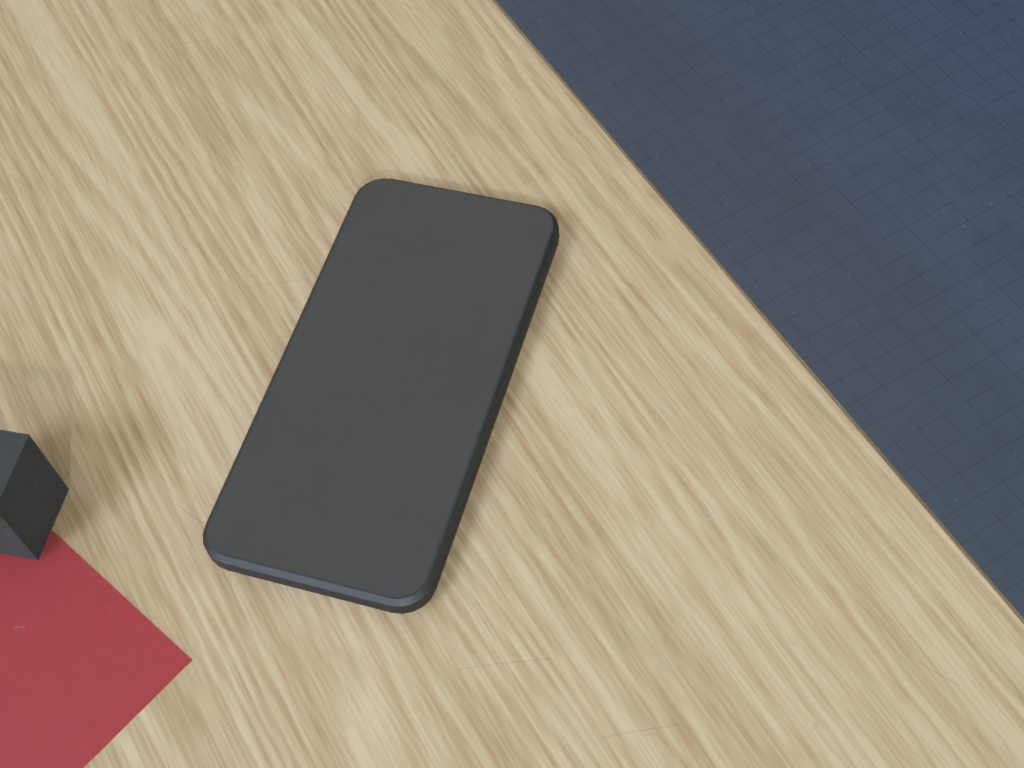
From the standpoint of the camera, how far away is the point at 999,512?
1261 millimetres

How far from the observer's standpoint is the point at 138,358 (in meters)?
0.45

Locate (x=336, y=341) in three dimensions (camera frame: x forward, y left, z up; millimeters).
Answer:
(434, 54, 13)

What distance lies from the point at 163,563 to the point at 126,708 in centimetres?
4.3

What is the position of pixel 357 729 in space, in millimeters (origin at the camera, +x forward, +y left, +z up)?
(377, 41, -92)

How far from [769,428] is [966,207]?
1.11 metres

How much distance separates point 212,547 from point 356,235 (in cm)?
11.4

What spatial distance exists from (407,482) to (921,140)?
1.22m

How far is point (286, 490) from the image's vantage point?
40.8 cm

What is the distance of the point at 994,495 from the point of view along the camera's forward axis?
1.27 meters

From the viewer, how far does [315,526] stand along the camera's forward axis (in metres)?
0.40

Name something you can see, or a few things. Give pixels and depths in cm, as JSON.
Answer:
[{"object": "phone", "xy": [385, 397], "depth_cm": 42.2}]

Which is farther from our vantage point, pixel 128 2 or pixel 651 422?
pixel 128 2

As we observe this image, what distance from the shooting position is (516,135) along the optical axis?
484mm

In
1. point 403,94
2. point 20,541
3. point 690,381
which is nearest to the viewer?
point 20,541

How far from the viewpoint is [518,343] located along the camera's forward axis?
43.0 centimetres

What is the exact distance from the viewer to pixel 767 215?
4.782ft

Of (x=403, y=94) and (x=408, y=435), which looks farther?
(x=403, y=94)
